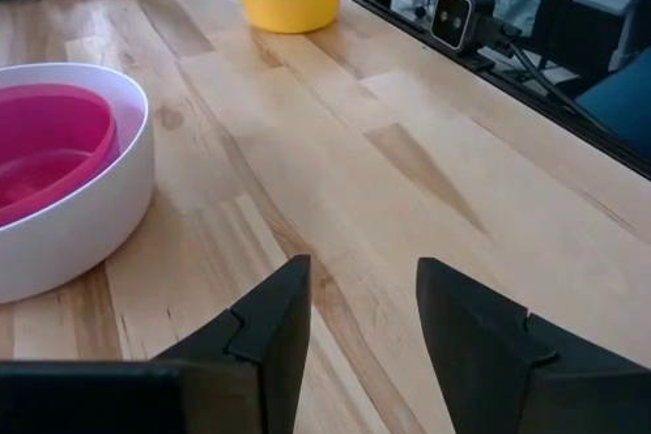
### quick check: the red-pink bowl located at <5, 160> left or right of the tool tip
left

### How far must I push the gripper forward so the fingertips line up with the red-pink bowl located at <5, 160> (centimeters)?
approx. 16.2 cm

